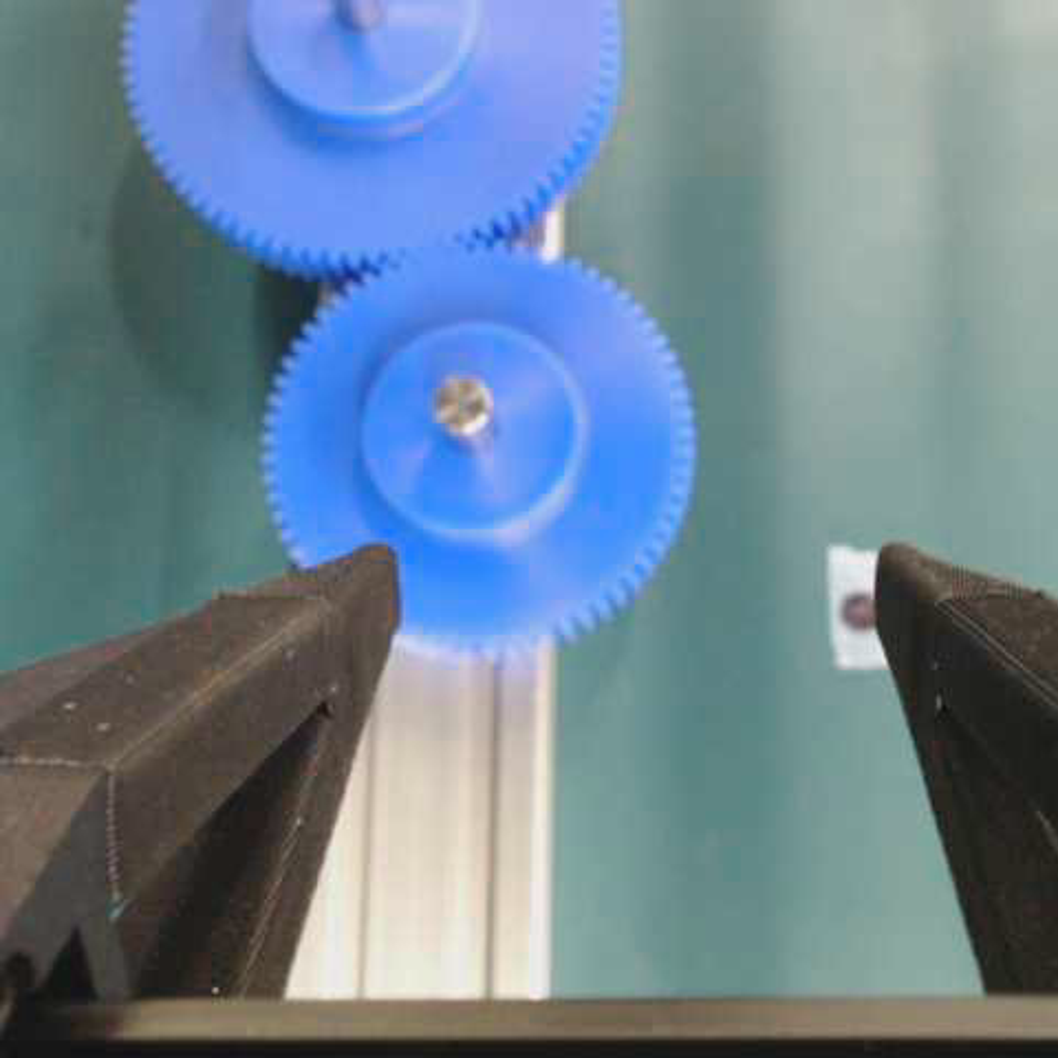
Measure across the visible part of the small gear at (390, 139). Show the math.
True size ≈ 10.5 cm
Edge pixels: (144, 139), (602, 139)
Size in pixels = 602 − 144 = 458 px
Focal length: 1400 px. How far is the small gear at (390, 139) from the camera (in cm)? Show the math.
Depth = focal length × true size ÷ size in pixels = 1400 × 10.5 ÷ 458 = 32.1 cm
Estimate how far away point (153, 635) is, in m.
0.13
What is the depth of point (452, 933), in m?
0.33
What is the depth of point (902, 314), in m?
0.37
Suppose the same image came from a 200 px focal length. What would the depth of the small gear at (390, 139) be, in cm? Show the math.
Depth = focal length × true size ÷ size in pixels = 200 × 10.5 ÷ 458 = 4.6 cm
